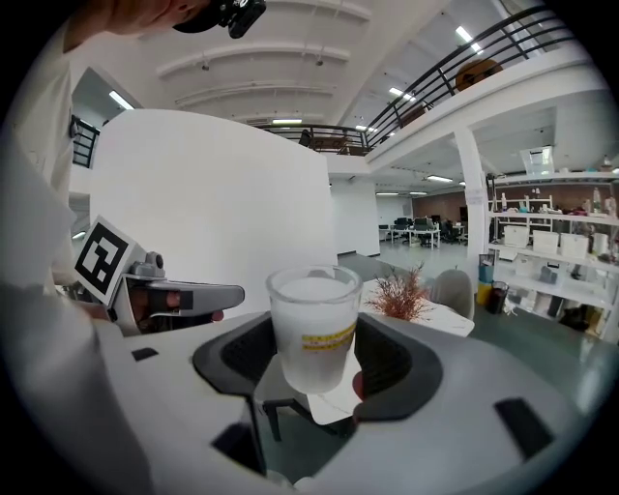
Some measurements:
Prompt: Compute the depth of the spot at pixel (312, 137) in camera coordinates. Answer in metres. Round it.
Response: It's roughly 3.21 metres from the lens.

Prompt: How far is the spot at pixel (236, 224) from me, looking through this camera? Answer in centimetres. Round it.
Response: I'd say 145 centimetres.

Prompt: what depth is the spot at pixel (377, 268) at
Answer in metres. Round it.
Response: Looks like 3.27 metres.

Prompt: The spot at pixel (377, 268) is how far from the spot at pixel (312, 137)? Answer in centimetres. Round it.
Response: 362 centimetres

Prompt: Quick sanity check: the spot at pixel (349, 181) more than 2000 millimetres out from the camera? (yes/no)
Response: Yes.

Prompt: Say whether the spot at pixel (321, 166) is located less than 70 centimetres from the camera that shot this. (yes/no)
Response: No.

